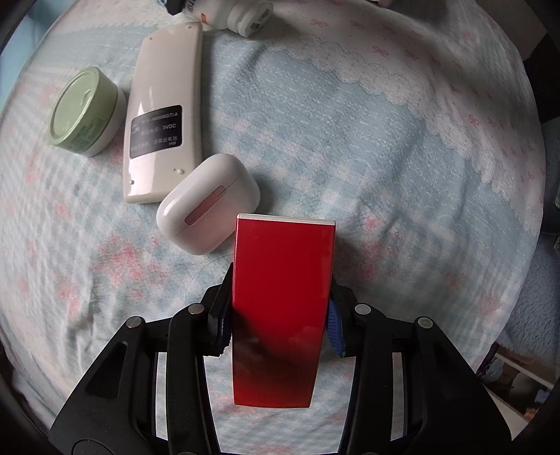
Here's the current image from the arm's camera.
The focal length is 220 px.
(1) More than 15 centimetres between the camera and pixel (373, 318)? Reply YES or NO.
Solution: NO
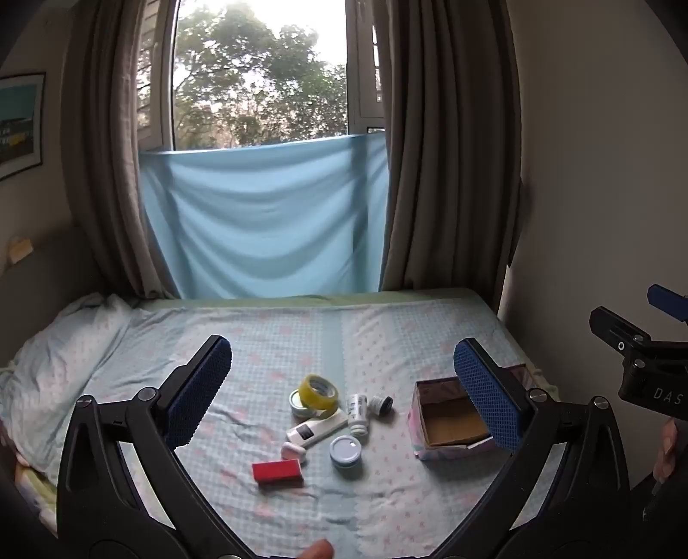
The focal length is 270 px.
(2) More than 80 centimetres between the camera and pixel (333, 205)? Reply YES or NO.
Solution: YES
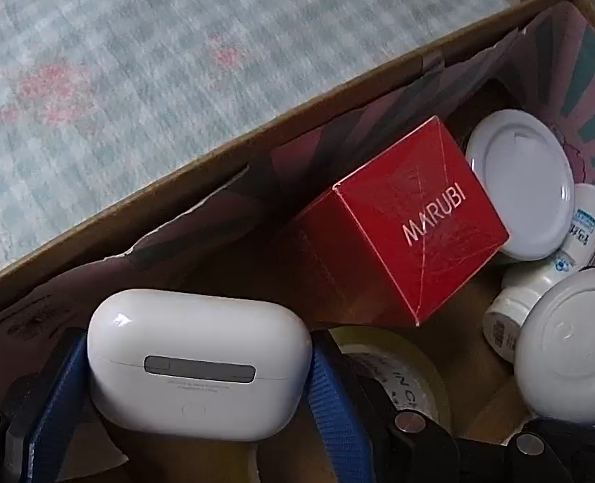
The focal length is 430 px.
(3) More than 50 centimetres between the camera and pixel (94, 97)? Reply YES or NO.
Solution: NO
